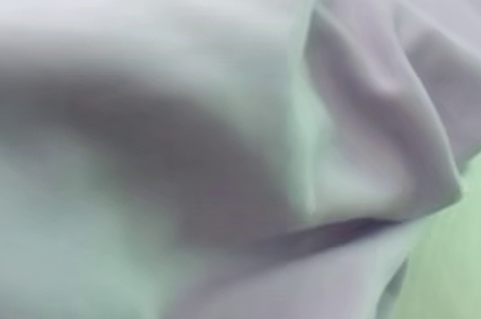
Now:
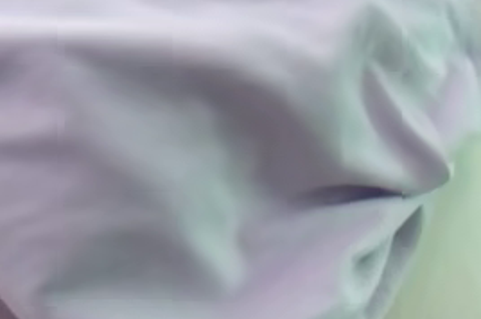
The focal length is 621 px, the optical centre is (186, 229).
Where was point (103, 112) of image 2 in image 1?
out of view
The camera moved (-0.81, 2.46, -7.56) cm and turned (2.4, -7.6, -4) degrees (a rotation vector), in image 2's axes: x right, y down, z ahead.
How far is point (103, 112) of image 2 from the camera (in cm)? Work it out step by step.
Match in image 1: out of view, so can't triangulate
Estimated depth ≈ 14.9 cm
